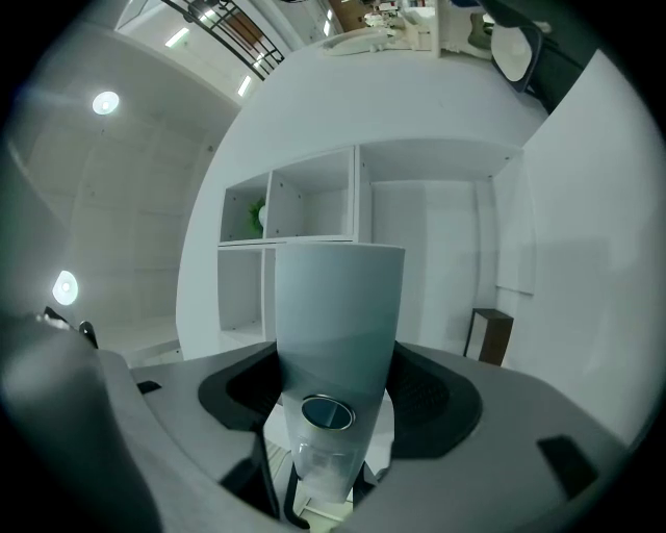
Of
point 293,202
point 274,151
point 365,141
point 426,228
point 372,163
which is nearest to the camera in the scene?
point 365,141

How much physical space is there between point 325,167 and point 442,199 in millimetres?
459

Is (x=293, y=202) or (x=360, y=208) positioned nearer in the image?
(x=360, y=208)

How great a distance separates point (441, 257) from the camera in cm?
51.9

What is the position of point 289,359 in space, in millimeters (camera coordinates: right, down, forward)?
(-23, 49, 74)

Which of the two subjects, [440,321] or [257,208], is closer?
[440,321]

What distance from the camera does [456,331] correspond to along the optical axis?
48.5 cm

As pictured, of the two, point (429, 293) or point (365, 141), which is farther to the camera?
point (429, 293)

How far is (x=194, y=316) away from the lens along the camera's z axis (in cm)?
124.4

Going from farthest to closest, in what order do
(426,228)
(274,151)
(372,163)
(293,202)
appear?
(274,151) → (293,202) → (426,228) → (372,163)

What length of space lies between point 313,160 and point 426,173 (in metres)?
0.41

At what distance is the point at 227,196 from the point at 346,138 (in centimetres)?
64.0

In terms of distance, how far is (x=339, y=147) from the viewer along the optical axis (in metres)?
0.41

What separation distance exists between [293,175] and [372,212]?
0.34m

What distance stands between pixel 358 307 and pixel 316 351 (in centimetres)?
3.0

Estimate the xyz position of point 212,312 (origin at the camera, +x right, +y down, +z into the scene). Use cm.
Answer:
(-98.1, 37.4, 106.3)

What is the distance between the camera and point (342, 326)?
67 mm

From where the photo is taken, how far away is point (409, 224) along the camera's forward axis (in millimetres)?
563

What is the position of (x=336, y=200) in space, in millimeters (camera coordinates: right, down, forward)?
(11, -293, 665)

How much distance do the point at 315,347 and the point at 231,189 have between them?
0.83 metres

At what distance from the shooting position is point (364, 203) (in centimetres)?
46.1

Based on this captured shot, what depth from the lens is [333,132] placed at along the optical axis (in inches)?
26.82

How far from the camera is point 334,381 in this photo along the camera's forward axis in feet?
0.23
